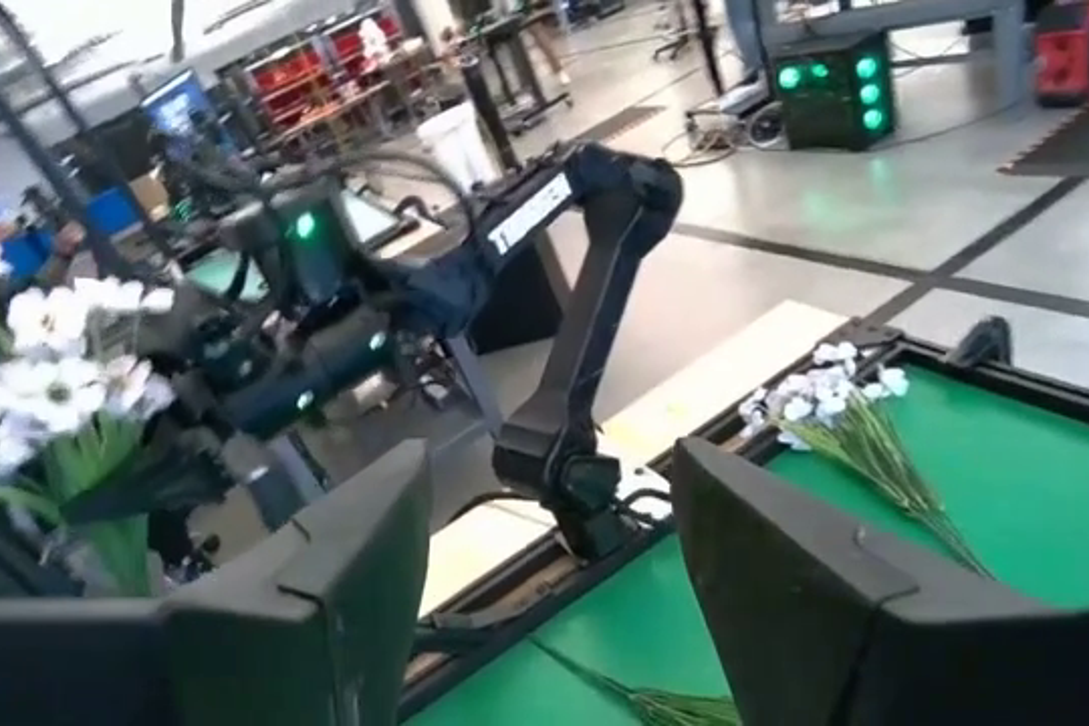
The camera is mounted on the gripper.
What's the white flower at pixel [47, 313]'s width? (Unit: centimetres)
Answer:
4.0 cm
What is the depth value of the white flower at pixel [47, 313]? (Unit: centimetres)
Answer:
33.4 cm
